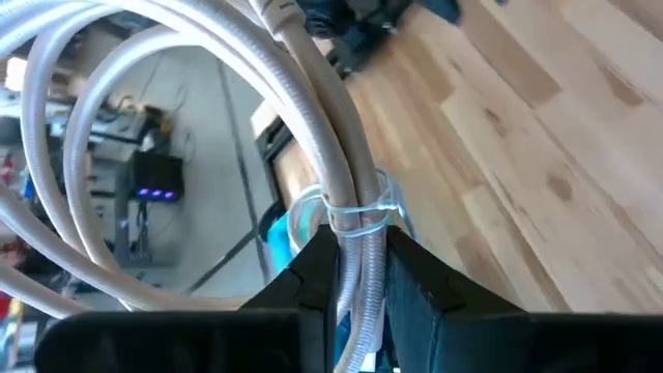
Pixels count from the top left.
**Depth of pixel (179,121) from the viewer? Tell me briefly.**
The camera is 3967 mm from pixel (179,121).

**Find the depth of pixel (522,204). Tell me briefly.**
It's 422 mm away.

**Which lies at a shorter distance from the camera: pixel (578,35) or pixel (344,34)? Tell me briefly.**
Pixel (578,35) is nearer.

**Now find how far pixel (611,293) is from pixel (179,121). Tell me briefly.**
Best guess: 4296 mm.

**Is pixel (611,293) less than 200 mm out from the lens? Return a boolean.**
False

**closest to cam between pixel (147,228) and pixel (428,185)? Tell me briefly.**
That would be pixel (428,185).

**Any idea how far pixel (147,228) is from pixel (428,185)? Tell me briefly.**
roughly 3683 mm

